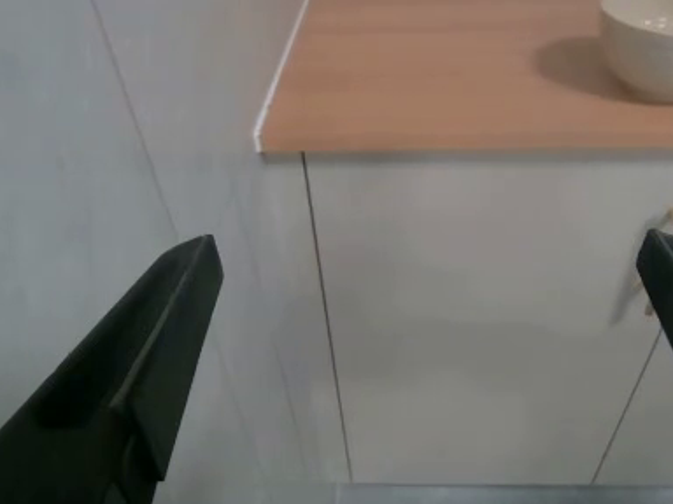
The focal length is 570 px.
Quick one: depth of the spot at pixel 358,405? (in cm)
77.6

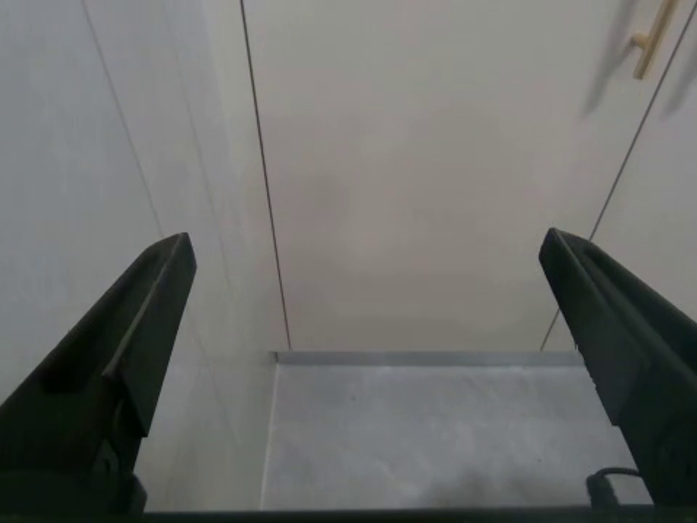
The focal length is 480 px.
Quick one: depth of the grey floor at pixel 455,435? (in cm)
77.3

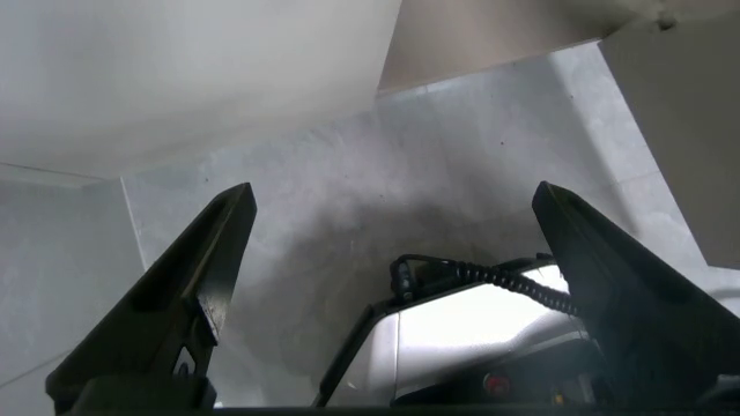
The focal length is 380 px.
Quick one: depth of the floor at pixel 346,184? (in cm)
66.7

